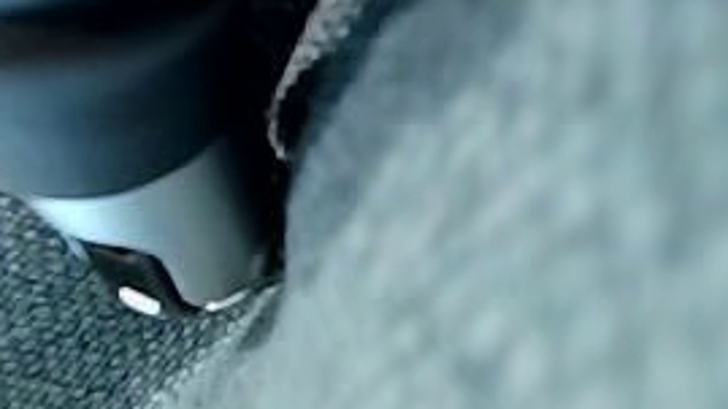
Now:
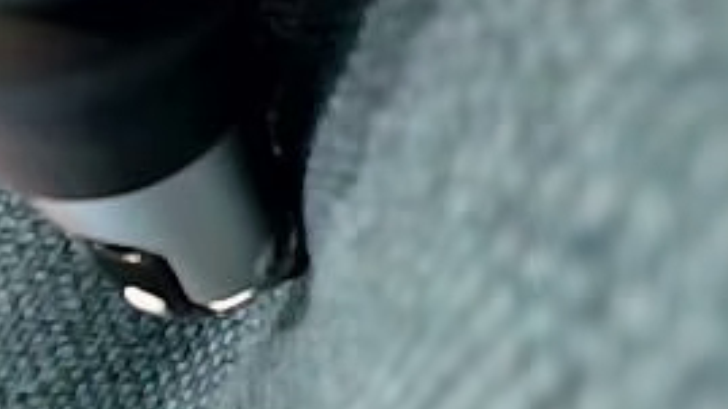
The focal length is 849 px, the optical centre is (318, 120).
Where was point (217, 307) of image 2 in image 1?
moved
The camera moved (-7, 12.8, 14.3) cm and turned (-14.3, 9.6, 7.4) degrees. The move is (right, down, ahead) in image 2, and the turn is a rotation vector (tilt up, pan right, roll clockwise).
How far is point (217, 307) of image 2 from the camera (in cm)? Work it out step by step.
Match in image 1: it moved, so can't triangulate
Estimated depth ≈ 9.9 cm
